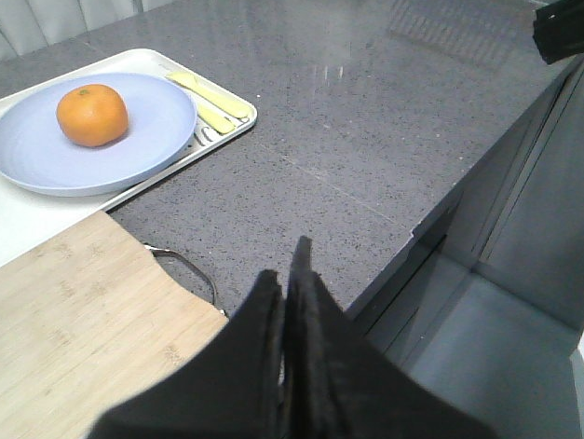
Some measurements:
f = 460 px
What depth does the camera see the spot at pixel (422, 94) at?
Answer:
Looks like 63.5 centimetres.
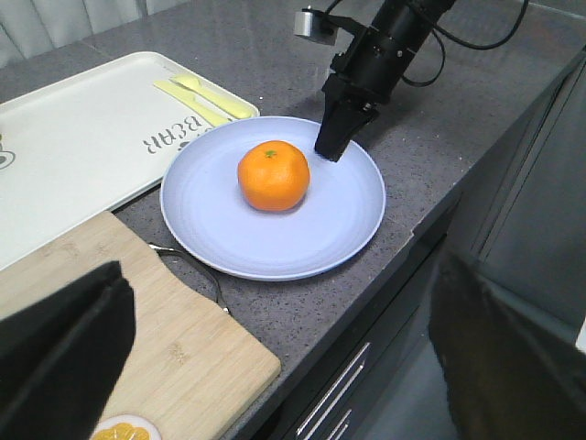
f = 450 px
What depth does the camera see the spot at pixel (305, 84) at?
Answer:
Looks like 66.0 centimetres.
